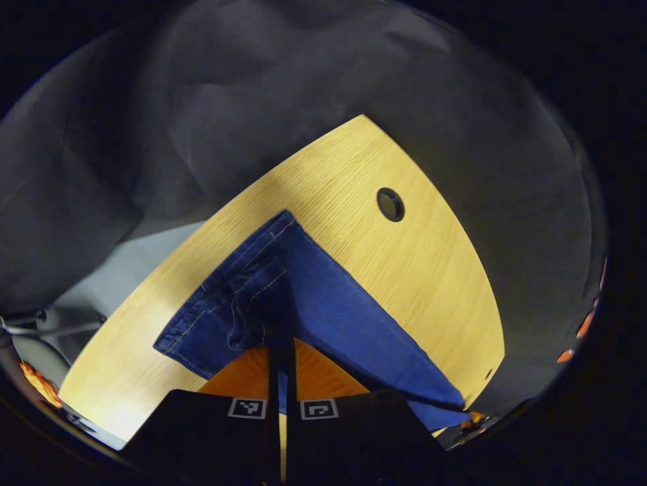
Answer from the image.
depth from camera for point 333,158
In m, please. Answer in a sentence.
Answer:
I'd estimate 0.283 metres.
Looking at this photo, what's the depth of point 387,250, in m? Tell me briefly.
Answer:
Roughly 0.297 metres.
Distance from point 253,107 to point 387,250, in m? Tell me briefly.
Answer:
Best guess: 0.398 metres.
I want the one farther from the camera, point 254,138 or point 253,107. Answer in a sentence.
Answer:
The more distant is point 254,138.
Is point 347,218 nearer the camera than point 289,142 is? (yes/no)
Answer:
yes
For the log: distance between point 289,142 and point 333,158, in m? Answer in a sentence.
Answer:
The distance is about 0.225 metres.
